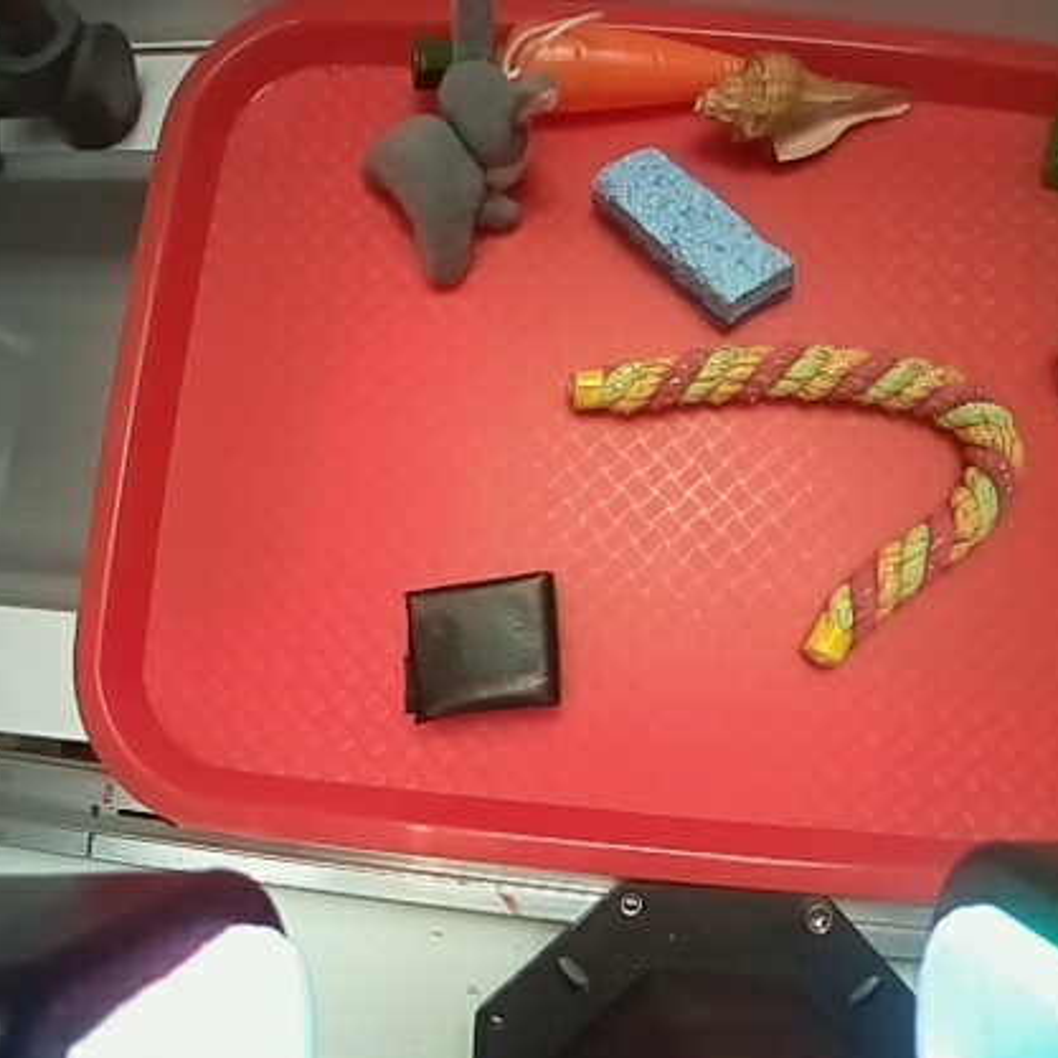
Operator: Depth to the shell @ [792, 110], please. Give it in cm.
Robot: 28.3cm
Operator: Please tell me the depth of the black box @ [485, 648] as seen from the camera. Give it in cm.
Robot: 26.4cm
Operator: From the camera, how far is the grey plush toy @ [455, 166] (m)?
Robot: 0.272m
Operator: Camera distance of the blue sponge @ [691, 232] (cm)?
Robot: 28.2cm
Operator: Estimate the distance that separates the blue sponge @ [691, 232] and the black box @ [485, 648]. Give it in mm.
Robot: 157mm
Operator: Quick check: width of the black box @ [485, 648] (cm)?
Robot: 4.8cm
